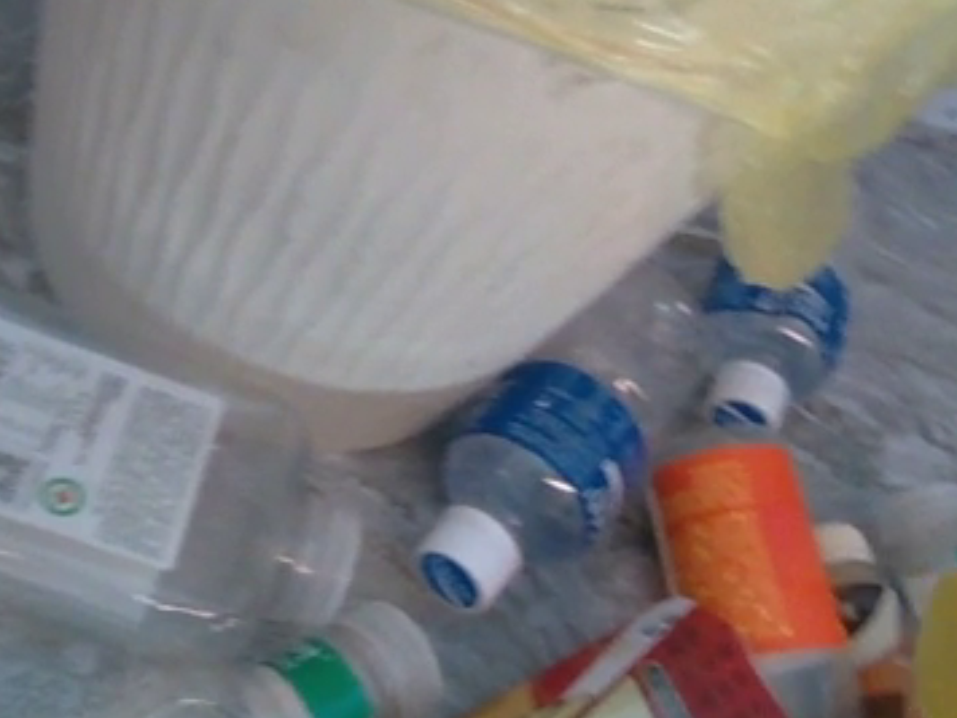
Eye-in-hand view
Q1. If the white-labelled bottle located at (149, 509) is going to bump into the white-capped bottle located at (549, 450) by moving sideways, it has to move which way in the picture, right or left?
A1. right

Q2. From the camera's point of view, which way should the gripper move to reach the white-labelled bottle located at (149, 509), left or right?
A2. left

